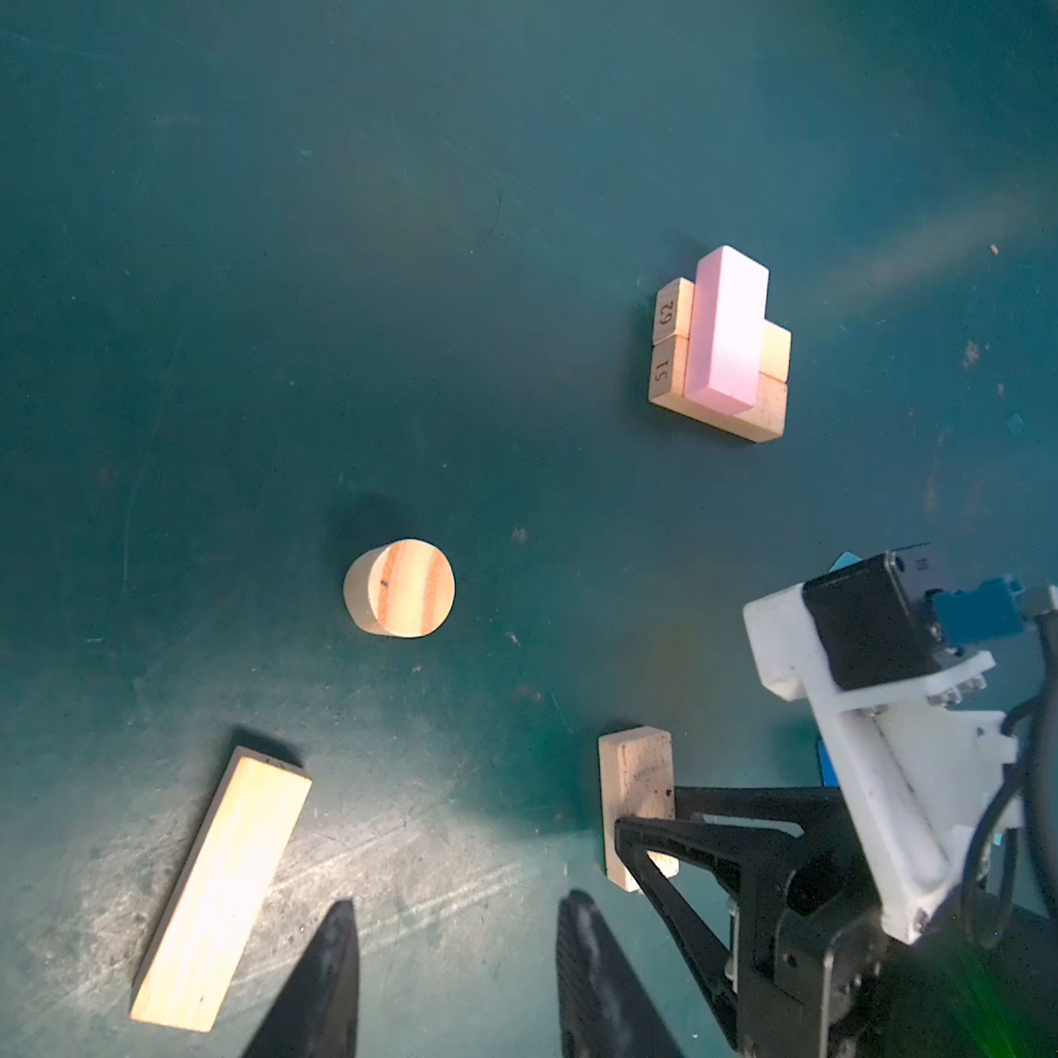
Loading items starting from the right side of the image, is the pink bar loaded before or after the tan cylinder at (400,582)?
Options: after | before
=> before
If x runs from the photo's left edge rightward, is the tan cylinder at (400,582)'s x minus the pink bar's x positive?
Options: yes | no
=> no
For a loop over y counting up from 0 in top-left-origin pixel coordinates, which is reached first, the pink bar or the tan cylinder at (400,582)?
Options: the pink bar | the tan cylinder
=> the pink bar
